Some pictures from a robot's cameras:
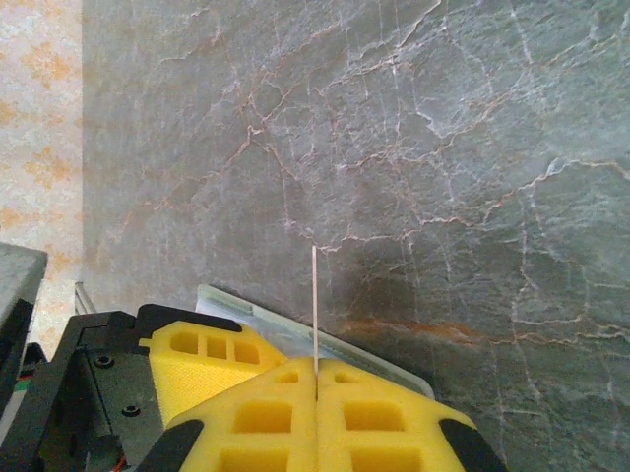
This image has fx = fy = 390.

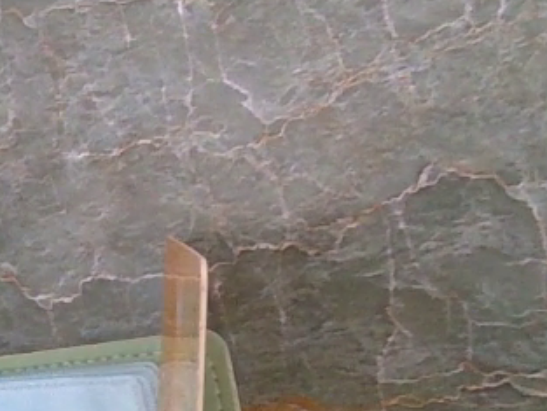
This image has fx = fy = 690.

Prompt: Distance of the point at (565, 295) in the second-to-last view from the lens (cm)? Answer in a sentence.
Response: Looking through the camera, the point at (565, 295) in the second-to-last view is about 8.7 cm away.

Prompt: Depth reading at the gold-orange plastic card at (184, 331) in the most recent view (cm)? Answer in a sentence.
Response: The gold-orange plastic card at (184, 331) in the most recent view has a depth from the camera of 13.1 cm.

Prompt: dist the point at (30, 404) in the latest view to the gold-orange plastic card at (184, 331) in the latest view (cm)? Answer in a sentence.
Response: As the crow flies, the point at (30, 404) in the latest view to the gold-orange plastic card at (184, 331) in the latest view is 4.3 cm.

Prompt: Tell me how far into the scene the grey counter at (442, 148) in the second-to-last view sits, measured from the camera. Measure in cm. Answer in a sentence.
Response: The grey counter at (442, 148) in the second-to-last view sits 10.8 cm from the camera.

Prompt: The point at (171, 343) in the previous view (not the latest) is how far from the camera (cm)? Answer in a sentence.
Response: Relative to the camera, the point at (171, 343) in the previous view (not the latest) sits at a depth of 13.4 cm.

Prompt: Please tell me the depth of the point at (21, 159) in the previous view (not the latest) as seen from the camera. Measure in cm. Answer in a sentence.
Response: Seen from the camera, the point at (21, 159) in the previous view (not the latest) lies at a depth of 53.2 cm.

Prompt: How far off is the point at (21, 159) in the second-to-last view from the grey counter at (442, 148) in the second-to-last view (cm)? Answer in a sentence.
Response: The segment joining the grey counter at (442, 148) in the second-to-last view and the point at (21, 159) in the second-to-last view has a length of 62.4 cm.

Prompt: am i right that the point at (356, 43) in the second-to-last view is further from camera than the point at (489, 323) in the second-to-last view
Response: Yes.

